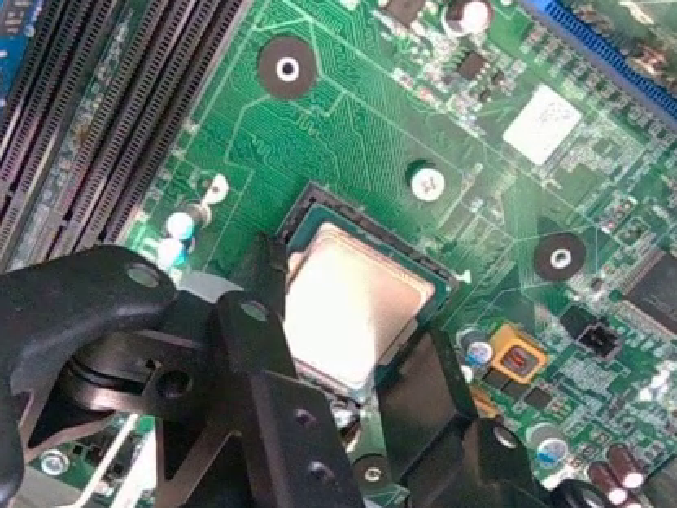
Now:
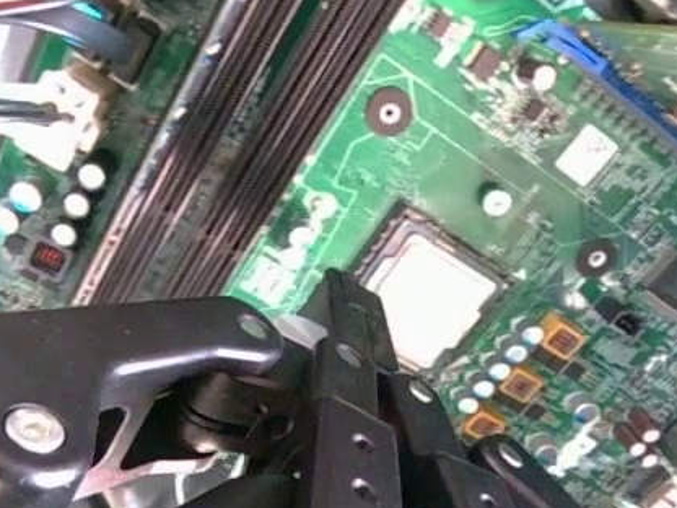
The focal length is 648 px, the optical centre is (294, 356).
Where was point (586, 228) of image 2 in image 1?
[545, 220]
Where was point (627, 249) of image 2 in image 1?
[598, 247]
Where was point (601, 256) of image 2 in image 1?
[565, 255]
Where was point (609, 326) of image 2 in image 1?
[576, 343]
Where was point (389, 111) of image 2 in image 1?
[287, 66]
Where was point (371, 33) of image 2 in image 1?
out of view
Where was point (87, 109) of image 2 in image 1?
out of view
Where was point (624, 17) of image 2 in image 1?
out of view
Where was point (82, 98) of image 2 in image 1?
out of view
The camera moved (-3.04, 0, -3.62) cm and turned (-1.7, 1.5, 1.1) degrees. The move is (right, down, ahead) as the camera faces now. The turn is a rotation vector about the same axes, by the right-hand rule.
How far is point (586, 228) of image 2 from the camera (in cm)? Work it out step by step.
Same point in image 1: (545, 220)
Lens distortion: small
Without the rotation = (545, 220) rotated by (1.7, -1.5, -1.1) degrees = (524, 197)
Shift in x = 524 - 586 = -62 px
Pixels from centre = 524 - 294 = 230 px
Depth = (focal length * move right - pixels from centre * move ahead) / shift = (648 * (-3.04) - 230 * (-3.62)) / (-62) = (-1969.92 - (-832.6)) / (-62) = -1137.32 / (-62) = 18.3 cm
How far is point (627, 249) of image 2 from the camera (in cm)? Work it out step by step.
Same point in image 1: (598, 247)
Lens distortion: small
Without the rotation = (598, 247) rotated by (1.7, -1.5, -1.1) degrees = (577, 223)
Shift in x = 577 - 627 = -50 px
Pixels from centre = 577 - 294 = 283 px
Depth = (focal length * move right - pixels from centre * move ahead) / shift = (648 * (-3.04) - 283 * (-3.62)) / (-50) = (-1969.92 - (-1024.46)) / (-50) = -945.46 / (-50) = 18.9 cm
